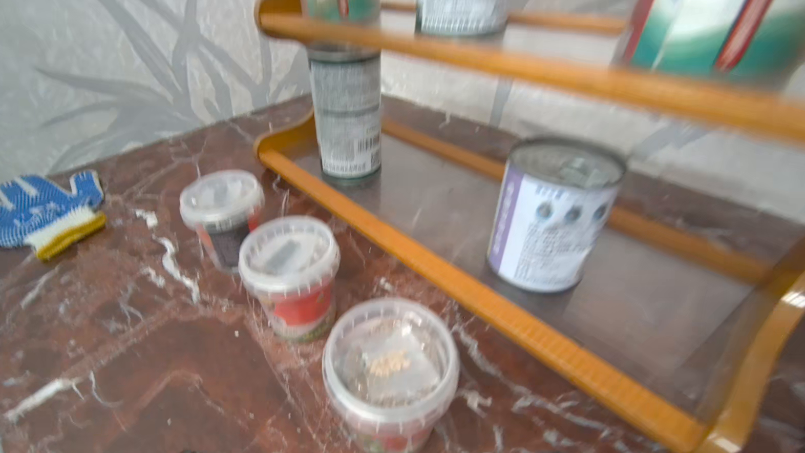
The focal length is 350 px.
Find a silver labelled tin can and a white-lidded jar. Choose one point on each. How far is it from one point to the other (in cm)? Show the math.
Silver labelled tin can: at (562, 179), depth ≈ 21.8 cm
White-lidded jar: at (391, 350), depth ≈ 18.4 cm
Difference in the image plane ≈ 14.4 cm
Depth difference = 21.8 − 18.4 = 3.4 cm
Straight-line distance = √(difference in the image plane² + depth difference²) = √(14.4² + 3.4²) = 14.8 cm
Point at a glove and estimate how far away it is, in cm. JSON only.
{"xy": [39, 215], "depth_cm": 40.2}
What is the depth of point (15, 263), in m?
0.35
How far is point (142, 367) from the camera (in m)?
0.26
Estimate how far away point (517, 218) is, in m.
0.24
